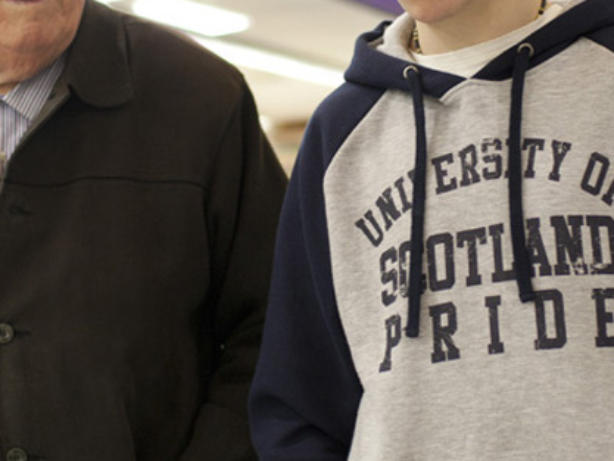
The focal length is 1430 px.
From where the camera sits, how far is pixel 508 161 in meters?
1.29

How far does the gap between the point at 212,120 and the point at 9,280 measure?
309 millimetres

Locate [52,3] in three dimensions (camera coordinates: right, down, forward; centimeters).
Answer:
(-29, -26, 164)

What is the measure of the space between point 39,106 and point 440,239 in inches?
22.9

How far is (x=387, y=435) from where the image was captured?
1276 millimetres

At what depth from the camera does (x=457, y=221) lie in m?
1.29

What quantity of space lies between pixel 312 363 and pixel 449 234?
212 millimetres

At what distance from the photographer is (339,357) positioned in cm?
140

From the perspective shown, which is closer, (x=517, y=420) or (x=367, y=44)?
(x=517, y=420)

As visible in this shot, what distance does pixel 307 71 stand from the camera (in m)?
12.5

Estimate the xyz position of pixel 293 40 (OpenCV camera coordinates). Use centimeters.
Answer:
(-15, -221, 1665)

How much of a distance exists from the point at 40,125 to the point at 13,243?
132mm

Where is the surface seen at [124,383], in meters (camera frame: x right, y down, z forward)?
(-0.20, 0.17, 1.57)

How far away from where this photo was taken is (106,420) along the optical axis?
1555mm

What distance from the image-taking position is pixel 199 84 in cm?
170

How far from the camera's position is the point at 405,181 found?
1.35m

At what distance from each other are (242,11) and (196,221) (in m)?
13.2

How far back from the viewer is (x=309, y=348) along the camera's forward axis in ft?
4.63

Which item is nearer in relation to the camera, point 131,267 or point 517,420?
point 517,420

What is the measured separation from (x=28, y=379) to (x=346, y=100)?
1.51 feet
